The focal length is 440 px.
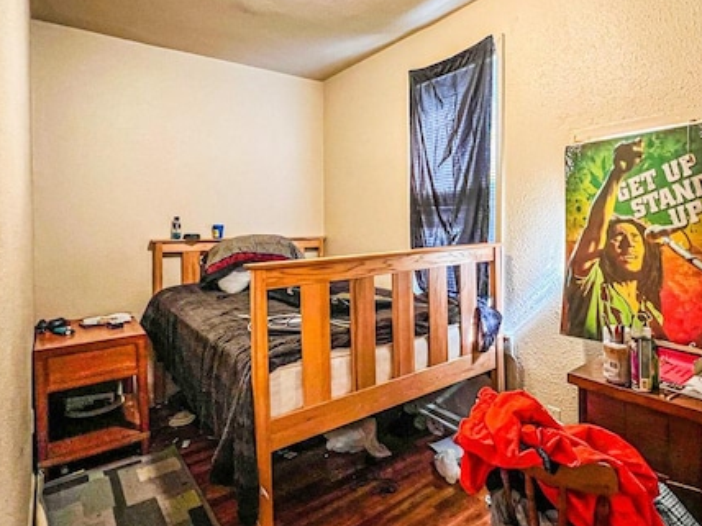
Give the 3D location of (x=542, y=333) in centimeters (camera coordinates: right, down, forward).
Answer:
(99, 36, 221)

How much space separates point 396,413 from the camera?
8.53 feet

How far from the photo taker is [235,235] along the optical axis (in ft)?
11.7

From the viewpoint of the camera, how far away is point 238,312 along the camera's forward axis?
240cm

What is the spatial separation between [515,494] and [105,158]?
3.10 m

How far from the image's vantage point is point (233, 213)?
3.55 m

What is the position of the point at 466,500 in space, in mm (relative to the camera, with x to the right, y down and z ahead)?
(523, 1048, 1993)

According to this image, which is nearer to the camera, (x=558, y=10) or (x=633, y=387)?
(x=633, y=387)

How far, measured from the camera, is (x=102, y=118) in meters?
3.01

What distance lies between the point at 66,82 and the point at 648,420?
360cm

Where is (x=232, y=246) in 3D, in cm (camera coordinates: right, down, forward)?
(-83, -13, 318)

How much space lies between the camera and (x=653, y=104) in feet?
5.57

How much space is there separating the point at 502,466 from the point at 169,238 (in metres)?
2.87

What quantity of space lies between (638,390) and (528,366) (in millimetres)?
855

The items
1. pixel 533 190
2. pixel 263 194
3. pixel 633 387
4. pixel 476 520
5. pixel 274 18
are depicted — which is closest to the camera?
pixel 633 387

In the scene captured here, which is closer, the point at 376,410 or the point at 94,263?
the point at 376,410

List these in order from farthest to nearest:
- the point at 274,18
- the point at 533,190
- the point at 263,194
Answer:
the point at 263,194
the point at 274,18
the point at 533,190

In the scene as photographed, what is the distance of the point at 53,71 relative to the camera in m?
2.85

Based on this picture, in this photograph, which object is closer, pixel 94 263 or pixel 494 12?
pixel 494 12

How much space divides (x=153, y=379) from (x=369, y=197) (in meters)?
2.01

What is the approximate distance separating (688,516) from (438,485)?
3.63ft

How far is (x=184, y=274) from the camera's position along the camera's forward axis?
10.9ft

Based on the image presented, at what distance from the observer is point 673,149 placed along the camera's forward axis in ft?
5.32
